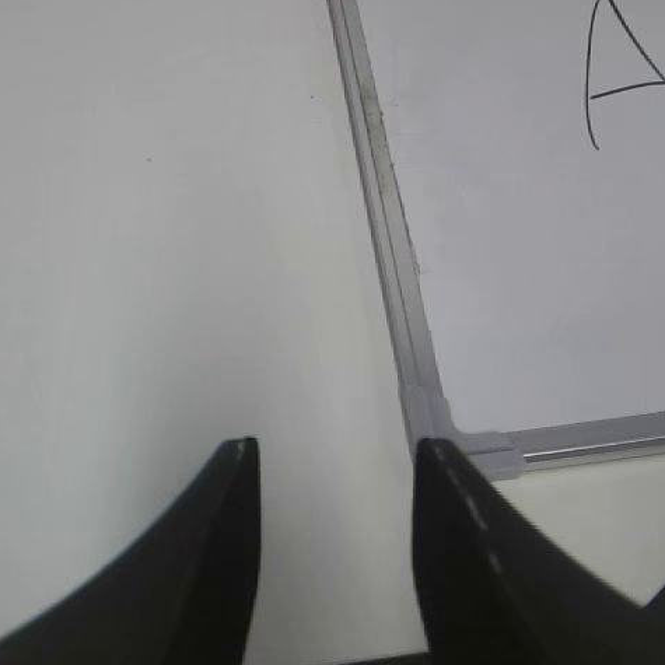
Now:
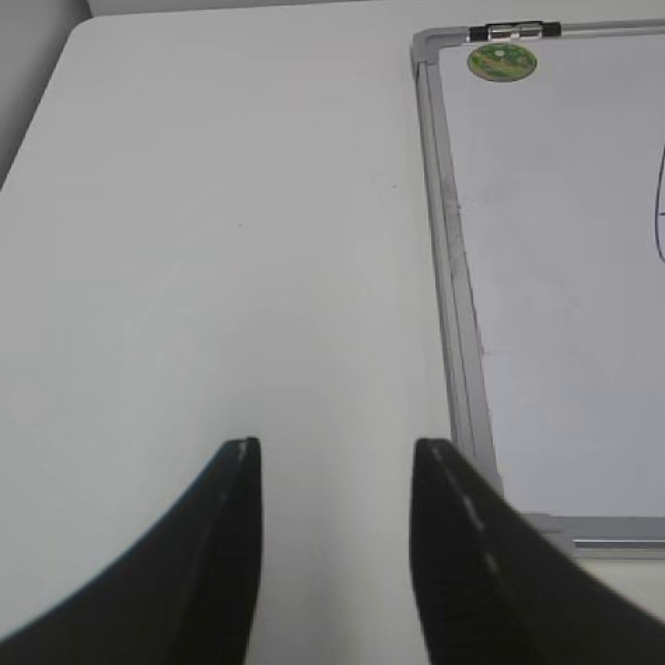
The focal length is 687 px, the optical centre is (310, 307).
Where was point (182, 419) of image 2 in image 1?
[112, 382]
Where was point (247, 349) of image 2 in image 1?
[172, 297]
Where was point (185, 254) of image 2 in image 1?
[91, 198]
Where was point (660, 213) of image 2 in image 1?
[590, 97]
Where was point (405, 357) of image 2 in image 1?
[339, 286]
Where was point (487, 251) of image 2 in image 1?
[415, 159]
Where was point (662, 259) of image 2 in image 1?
[595, 147]
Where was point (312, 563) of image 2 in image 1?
[265, 514]
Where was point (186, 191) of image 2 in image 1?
[84, 125]
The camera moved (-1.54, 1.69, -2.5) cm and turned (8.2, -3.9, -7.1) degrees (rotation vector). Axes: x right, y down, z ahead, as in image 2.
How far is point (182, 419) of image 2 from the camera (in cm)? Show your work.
In image 1: (112, 382)
Lens distortion: small
Corrected for the turn = (112, 382) rotated by (-8.2, 3.9, 7.1) degrees = (144, 459)
Shift in y = 459 - 419 = 40 px
Pixels from centre = 459 - 307 = 152 px
Depth = (focal length * move down - pixels from centre * move ahead) / shift = (687 * 1.69 - 152 * (-2.5)) / 40 = (1161.03 - (-380)) / 40 = 1541.03 / 40 = 38.5 cm
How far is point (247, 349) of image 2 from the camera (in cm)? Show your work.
In image 1: (172, 297)
Lens distortion: small
Corrected for the turn = (172, 297) rotated by (-8.2, 3.9, 7.1) degrees = (215, 381)
Shift in x = 215 - 247 = -32 px
Pixels from centre = 215 - 310 = -95 px
Depth = (focal length * move right - pixels from centre * move ahead) / shift = (687 * (-1.54) - (-95) * (-2.5)) / (-32) = (-1057.98 - 237.5) / (-32) = -1295.48 / (-32) = 40.5 cm
